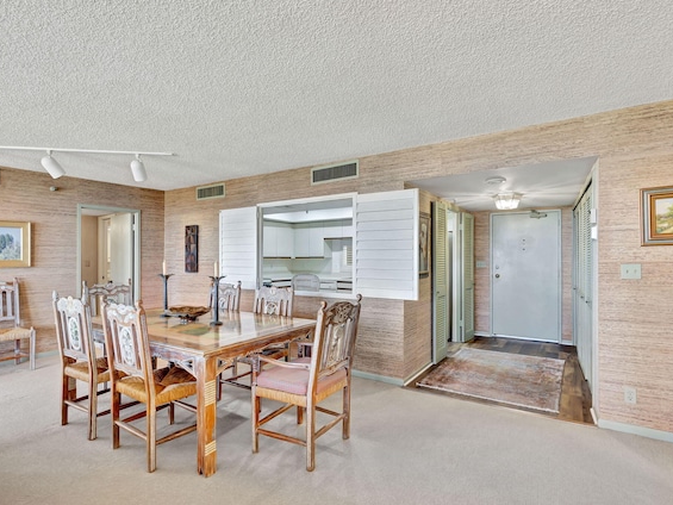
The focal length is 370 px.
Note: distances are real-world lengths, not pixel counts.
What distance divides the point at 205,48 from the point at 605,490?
10.7ft

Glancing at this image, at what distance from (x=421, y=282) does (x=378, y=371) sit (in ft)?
3.44

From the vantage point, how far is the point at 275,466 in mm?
2328

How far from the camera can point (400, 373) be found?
3.85 metres

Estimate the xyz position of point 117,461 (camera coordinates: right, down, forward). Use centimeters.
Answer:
(-140, 134, 235)

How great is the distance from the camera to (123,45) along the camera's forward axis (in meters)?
1.88

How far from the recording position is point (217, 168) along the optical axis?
4547 millimetres

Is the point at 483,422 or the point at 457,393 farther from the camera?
the point at 457,393

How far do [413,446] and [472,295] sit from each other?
397cm

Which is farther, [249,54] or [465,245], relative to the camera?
[465,245]

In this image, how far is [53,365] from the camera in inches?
174

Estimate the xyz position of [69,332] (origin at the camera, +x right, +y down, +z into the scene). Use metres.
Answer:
(-2.04, 0.61, 2.80)

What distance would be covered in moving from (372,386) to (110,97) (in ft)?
11.0

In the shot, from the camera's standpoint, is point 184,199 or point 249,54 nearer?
point 249,54

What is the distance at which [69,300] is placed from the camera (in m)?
2.71

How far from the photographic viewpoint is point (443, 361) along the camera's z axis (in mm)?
4735

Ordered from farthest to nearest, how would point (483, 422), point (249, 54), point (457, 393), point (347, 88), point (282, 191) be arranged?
point (282, 191), point (457, 393), point (483, 422), point (347, 88), point (249, 54)

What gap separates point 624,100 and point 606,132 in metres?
0.27

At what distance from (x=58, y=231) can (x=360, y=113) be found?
176 inches

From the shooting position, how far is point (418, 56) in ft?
6.71

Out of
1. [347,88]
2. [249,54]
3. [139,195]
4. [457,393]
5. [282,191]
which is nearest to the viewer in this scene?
[249,54]

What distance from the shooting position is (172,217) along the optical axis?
19.5 feet

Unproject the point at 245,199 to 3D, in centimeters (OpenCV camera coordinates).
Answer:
(-124, -72, 508)
